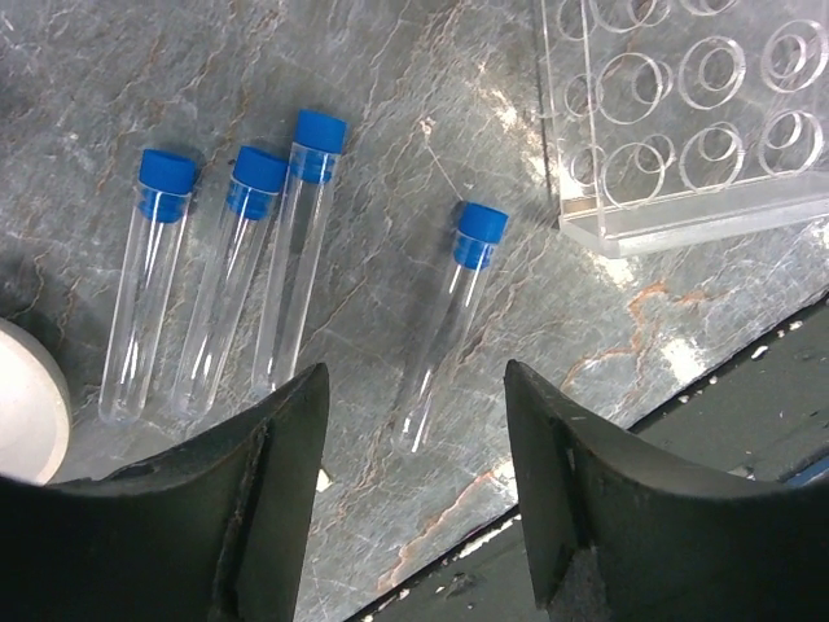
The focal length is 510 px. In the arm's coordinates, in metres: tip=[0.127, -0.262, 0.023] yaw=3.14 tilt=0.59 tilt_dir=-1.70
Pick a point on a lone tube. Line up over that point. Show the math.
Lone tube: at (454, 318)
Where the gripper would land: (412, 357)
Offset right in the picture ≈ 0.014 m
Offset up in the picture ≈ 0.013 m
Picture right, in the arm's axes = (cos(yaw), sin(yaw)) = (cos(3.14), sin(3.14)) = (-1.000, 0.002)
Picture up, in the arm's axes = (-sin(yaw), cos(yaw)) = (-0.002, -1.000)
Move = offset right × picture right + offset up × picture up = 0.014 × (-1.000, 0.002) + 0.013 × (-0.002, -1.000) = (-0.014, -0.013) m
New position = tip + move = (0.127, -0.262) + (-0.014, -0.013) = (0.113, -0.275) m
Length of the move = √((-0.014)² + (-0.013)²) = 0.019 m
Already lined up (within 0.02 m)? 0.019 < 0.02, so yes
